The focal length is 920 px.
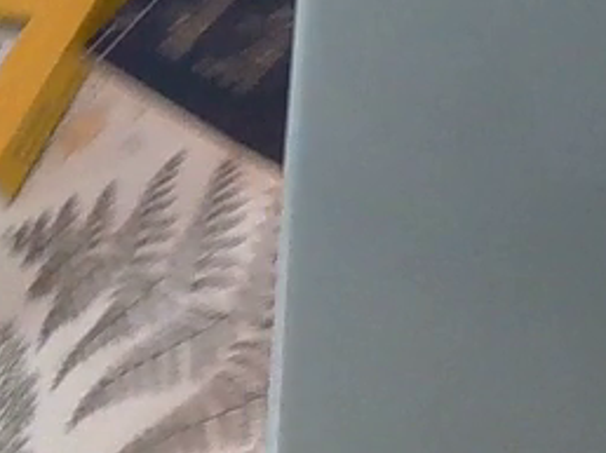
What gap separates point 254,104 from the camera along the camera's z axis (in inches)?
9.76

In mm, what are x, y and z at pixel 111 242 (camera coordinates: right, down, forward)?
(-49, 4, 257)

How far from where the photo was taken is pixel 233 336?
0.228 m

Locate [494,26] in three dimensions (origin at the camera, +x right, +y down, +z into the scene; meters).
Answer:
(0.013, -0.013, 0.059)

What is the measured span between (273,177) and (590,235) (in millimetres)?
193

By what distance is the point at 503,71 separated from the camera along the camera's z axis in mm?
58

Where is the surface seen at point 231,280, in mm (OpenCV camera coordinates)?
(-17, 13, 236)

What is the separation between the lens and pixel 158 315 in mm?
240

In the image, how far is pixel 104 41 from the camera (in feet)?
0.934

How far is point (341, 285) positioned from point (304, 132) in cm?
1.0

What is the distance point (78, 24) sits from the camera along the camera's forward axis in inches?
11.18

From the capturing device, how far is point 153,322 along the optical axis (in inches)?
9.41

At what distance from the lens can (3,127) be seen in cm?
27.4

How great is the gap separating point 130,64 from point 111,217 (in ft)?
0.153

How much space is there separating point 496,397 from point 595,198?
0.046 feet

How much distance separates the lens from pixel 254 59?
255 mm
